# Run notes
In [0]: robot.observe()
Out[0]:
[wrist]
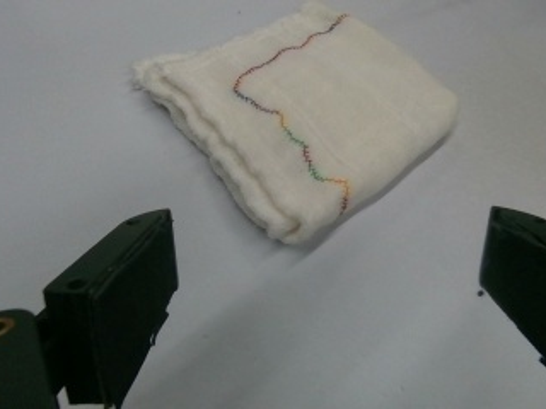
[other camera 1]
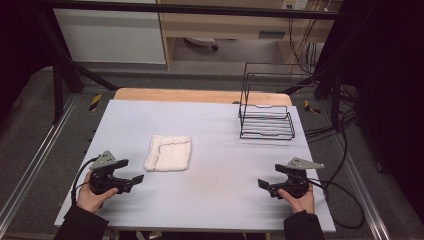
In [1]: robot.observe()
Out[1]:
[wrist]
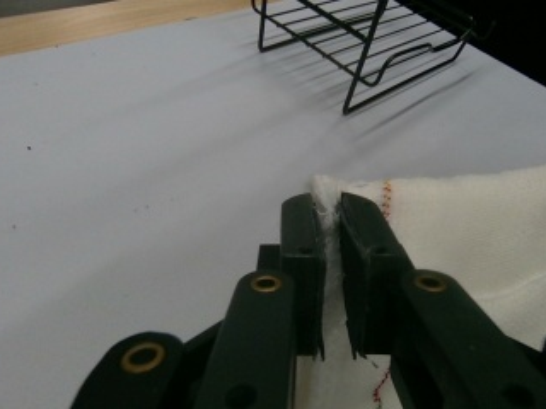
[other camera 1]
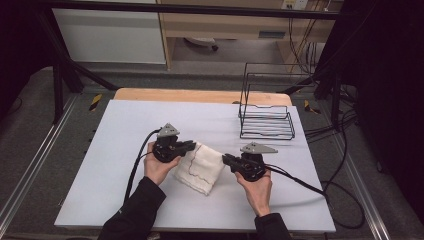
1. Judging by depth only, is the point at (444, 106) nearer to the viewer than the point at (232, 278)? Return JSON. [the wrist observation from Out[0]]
{"answer": false}
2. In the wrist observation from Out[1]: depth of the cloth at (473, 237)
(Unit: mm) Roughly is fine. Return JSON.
{"answer_mm": 115}
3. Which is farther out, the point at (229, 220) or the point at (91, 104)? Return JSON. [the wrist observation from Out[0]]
{"answer": "point at (91, 104)"}
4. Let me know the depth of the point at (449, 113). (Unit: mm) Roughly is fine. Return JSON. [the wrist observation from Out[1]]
{"answer_mm": 330}
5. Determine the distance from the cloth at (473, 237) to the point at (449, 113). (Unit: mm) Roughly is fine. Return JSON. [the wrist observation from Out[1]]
{"answer_mm": 255}
